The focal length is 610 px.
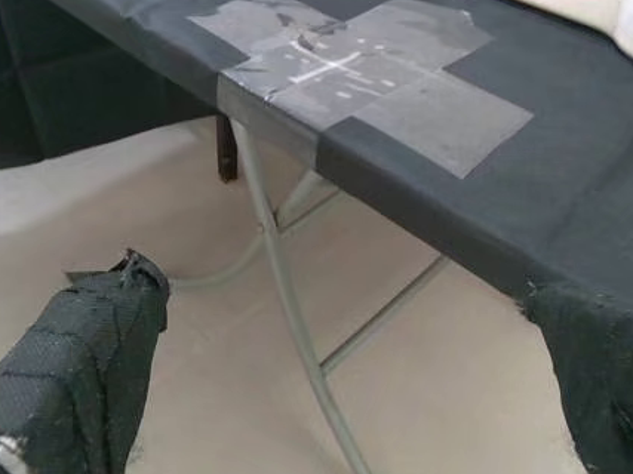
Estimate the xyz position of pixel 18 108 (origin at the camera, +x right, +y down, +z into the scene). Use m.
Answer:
(-0.451, -0.193, 0.901)

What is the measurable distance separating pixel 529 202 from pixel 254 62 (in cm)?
15.8

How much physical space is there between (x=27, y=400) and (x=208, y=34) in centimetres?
30.1

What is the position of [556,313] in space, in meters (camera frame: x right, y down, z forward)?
(0.039, 0.013, 0.098)

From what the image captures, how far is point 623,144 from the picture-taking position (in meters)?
0.274

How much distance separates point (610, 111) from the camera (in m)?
0.292

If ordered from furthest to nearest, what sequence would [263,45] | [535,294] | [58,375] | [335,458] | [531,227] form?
[335,458] → [263,45] → [531,227] → [535,294] → [58,375]

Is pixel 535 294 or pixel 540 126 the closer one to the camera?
pixel 535 294

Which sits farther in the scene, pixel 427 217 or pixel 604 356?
pixel 427 217

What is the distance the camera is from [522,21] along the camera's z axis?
1.167ft

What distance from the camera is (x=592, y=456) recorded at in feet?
0.273

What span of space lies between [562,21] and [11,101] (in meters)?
0.809

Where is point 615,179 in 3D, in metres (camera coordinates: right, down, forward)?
(0.128, -0.024, 0.257)

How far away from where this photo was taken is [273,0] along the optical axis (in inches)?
14.51

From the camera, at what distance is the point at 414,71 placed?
316 mm

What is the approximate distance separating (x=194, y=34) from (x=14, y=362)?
29.3 centimetres

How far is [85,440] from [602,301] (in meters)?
0.073

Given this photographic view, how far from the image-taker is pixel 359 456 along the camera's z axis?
2.751 feet

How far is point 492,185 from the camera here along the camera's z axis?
0.253 m

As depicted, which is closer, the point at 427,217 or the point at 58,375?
the point at 58,375

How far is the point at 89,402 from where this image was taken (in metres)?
0.071

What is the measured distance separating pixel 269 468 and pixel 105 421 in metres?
0.847

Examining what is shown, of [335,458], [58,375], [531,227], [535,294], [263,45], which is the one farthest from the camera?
[335,458]
